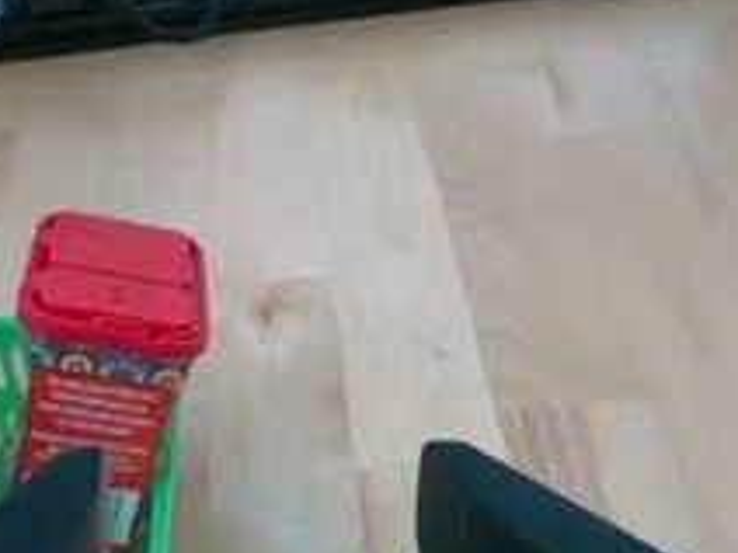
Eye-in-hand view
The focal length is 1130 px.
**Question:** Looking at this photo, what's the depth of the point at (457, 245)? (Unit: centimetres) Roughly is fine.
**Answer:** 44 cm

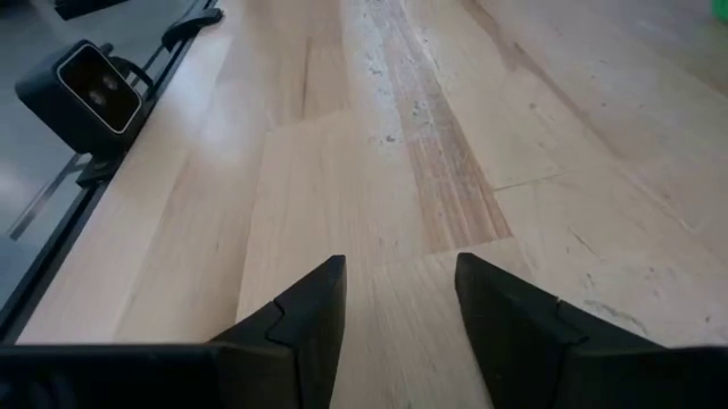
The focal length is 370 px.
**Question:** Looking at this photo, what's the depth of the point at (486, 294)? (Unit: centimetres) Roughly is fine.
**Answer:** 8 cm

